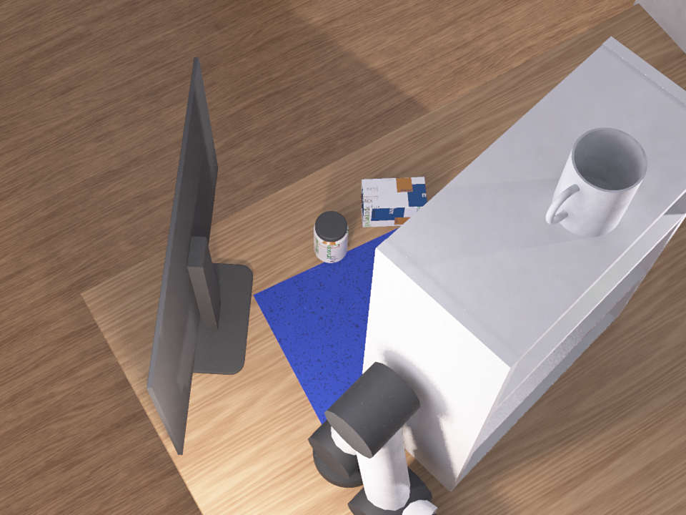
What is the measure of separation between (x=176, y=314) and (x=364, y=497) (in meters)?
0.424

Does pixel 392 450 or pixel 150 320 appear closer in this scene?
pixel 392 450

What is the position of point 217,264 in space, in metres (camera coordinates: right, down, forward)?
(-0.239, 0.013, 1.956)

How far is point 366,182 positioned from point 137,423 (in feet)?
3.881

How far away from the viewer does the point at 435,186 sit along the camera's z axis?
205.2 cm

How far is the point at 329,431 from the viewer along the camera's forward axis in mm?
1678

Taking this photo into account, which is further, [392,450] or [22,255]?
[22,255]

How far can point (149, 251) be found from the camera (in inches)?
118.96

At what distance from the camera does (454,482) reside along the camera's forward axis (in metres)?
1.721

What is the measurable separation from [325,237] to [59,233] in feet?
4.633

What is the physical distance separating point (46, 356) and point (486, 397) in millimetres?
1840

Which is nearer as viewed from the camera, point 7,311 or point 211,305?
point 211,305

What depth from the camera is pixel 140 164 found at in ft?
10.335

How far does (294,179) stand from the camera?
3.138m

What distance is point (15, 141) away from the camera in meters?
3.179

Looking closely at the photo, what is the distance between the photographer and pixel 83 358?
287.2 cm

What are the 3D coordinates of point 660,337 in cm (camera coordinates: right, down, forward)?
(59.3, 14.9, 191.8)
